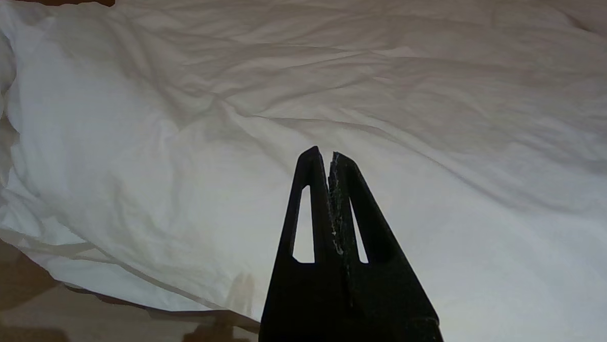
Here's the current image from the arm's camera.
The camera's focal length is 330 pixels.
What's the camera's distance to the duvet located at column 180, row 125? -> About 43.9 centimetres.
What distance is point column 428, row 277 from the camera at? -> That's 40.9 centimetres.
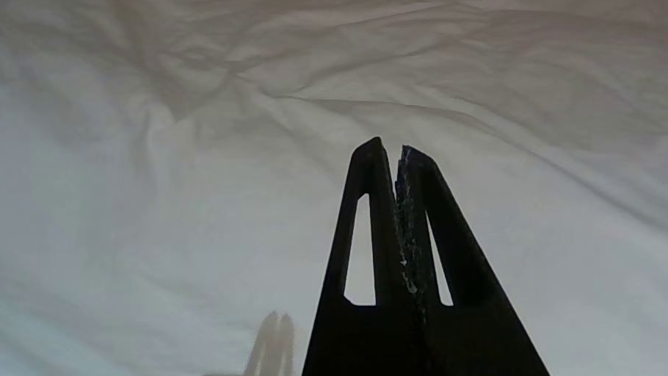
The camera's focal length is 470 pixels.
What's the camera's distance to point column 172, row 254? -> About 41.0 centimetres.
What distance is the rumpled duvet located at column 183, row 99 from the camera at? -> That's 45.6 centimetres.
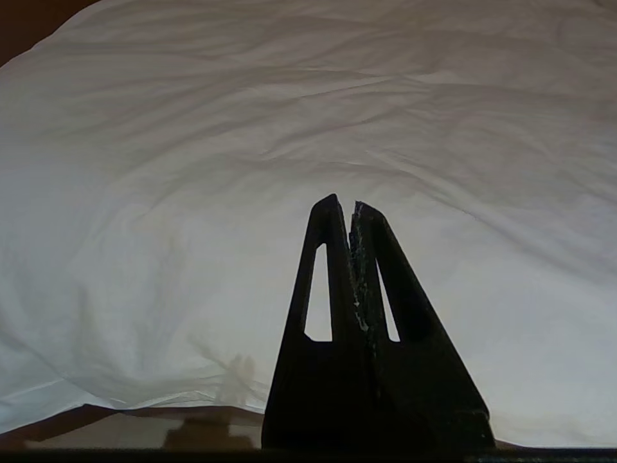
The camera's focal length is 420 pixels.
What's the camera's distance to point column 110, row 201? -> About 41.8 centimetres.
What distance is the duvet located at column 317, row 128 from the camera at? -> That's 52.6 centimetres.
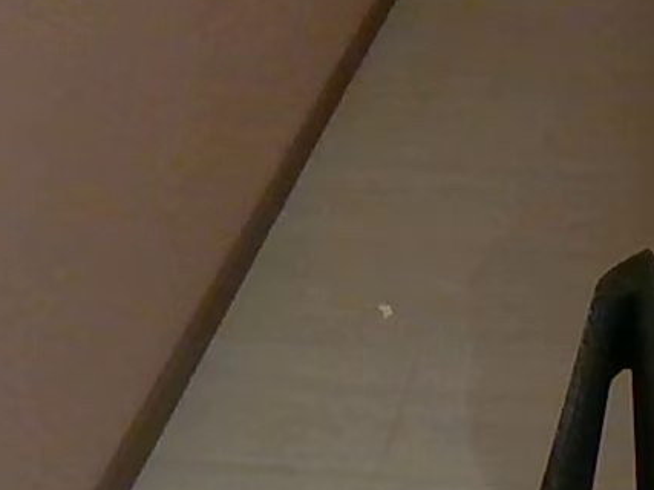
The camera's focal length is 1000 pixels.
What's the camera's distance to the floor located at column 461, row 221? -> About 135.9 centimetres.
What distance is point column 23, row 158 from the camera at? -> That's 97.1 centimetres.
